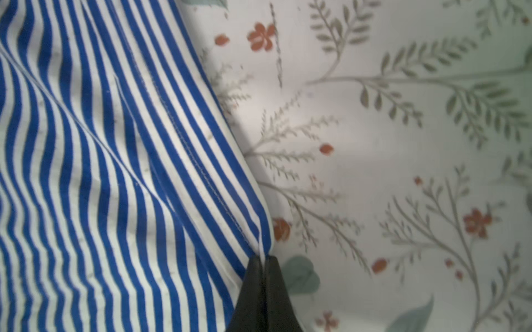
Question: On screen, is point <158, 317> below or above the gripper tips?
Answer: Below.

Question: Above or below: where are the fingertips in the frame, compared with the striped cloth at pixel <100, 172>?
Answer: Below.

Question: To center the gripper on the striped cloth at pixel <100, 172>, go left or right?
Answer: Left.

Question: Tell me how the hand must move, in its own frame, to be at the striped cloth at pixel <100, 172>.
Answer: Left 3.6 in; up 1.4 in; forward 1.2 in.

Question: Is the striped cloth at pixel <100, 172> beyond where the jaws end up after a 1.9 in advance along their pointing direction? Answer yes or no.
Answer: No.

